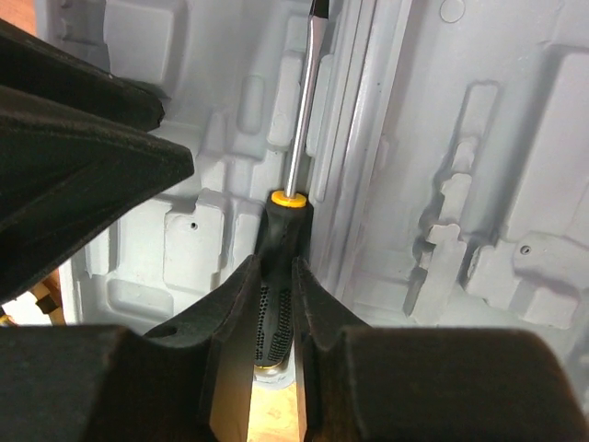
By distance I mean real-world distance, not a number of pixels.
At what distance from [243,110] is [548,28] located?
110 millimetres

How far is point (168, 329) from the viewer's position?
7.5 centimetres

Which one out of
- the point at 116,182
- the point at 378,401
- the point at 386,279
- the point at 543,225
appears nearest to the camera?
the point at 378,401

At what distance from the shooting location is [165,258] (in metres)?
0.16

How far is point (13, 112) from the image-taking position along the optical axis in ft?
0.26

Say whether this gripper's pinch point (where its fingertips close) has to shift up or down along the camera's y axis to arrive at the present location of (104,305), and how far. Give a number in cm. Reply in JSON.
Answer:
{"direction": "down", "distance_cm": 2.6}

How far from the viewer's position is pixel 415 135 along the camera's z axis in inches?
5.26

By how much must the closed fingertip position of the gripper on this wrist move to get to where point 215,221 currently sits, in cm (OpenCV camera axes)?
(-2.5, -1.8, 0.0)

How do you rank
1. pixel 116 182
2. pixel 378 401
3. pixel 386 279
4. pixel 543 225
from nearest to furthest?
pixel 378 401
pixel 116 182
pixel 543 225
pixel 386 279

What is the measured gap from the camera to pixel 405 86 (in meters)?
0.13

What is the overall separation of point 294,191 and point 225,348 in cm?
8.4

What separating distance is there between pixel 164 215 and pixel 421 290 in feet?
0.39

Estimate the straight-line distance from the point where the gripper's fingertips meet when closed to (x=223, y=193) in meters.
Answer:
0.04

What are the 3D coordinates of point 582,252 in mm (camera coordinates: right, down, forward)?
(111, 13, 135)

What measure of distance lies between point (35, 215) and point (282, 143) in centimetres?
8.3

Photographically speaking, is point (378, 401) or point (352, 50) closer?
point (378, 401)

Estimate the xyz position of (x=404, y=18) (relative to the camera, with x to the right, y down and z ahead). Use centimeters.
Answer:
(3.8, -6.8, 12.1)

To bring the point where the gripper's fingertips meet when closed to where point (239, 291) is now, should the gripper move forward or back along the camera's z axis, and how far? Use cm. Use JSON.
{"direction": "back", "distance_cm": 4.6}

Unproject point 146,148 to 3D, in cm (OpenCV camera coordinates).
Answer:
(-4.5, -2.2, 11.2)

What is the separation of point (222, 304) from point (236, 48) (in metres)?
0.10

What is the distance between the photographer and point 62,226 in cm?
10.8

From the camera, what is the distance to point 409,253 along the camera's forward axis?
0.504 feet

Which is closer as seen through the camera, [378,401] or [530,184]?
[378,401]

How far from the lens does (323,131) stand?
13.3 centimetres

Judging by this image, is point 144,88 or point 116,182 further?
point 144,88

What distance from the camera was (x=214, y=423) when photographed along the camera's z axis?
6.6 centimetres

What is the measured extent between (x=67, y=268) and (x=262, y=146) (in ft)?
0.36
